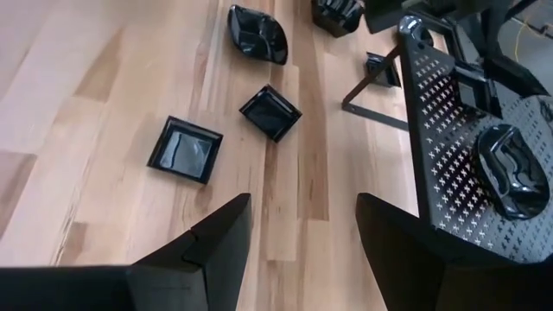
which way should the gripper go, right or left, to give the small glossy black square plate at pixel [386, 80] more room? left
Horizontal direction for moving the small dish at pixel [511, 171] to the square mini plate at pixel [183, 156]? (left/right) left
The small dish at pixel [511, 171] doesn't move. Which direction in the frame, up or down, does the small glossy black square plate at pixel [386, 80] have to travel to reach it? down
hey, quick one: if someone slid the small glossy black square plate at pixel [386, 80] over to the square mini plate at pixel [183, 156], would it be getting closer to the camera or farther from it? closer
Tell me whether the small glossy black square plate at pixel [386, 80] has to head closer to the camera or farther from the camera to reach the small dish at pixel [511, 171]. closer
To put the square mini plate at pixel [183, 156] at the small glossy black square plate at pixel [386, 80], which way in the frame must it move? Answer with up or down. up
